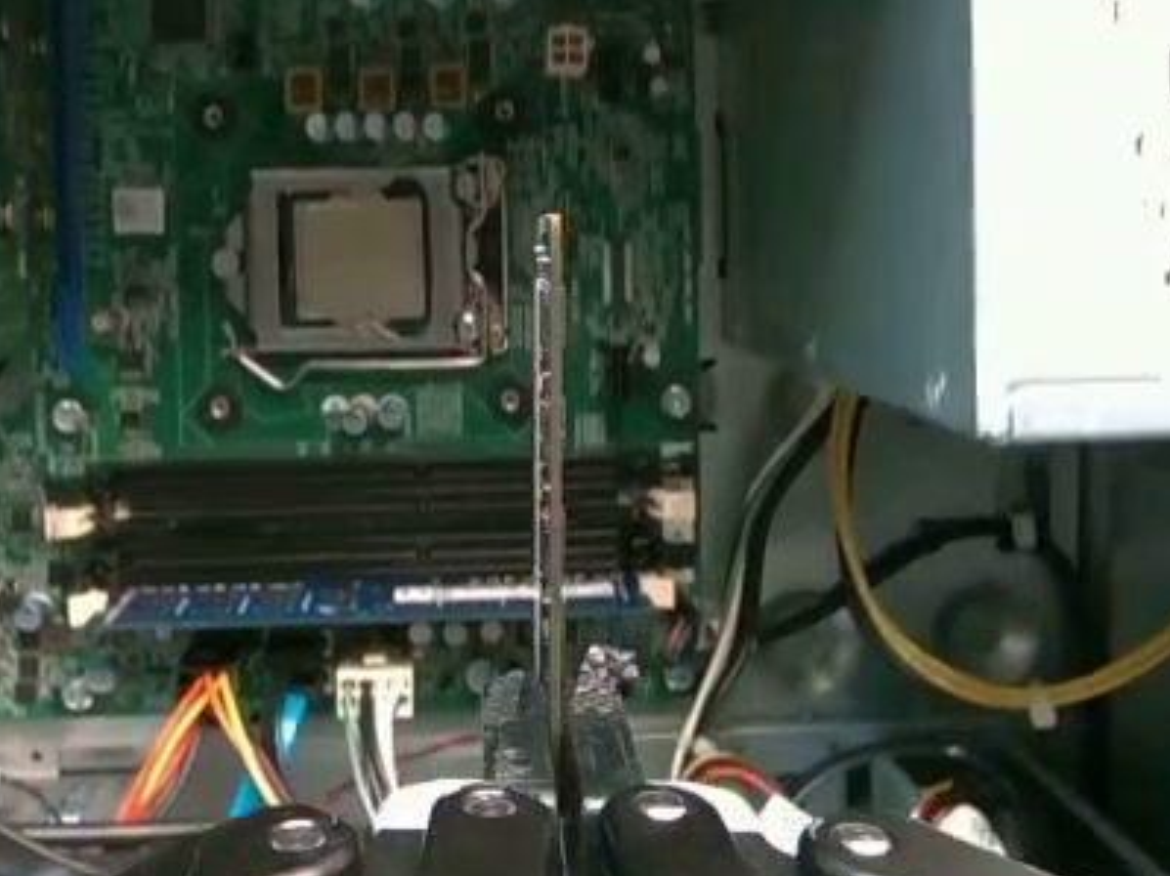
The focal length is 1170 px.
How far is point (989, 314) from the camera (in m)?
0.163
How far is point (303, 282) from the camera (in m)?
0.295
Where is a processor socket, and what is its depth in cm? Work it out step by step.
Position in the image: (373, 265)
Endpoints: (221, 264), (502, 255)
Apparent size = sqrt((502 - 221)^2 + (264 - 255)^2) = 281 px
True size: about 7.2 cm
Depth = focal length * true size / apparent size = 1170 * 7.2 / 281 = 30.0 cm
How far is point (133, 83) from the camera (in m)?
0.298
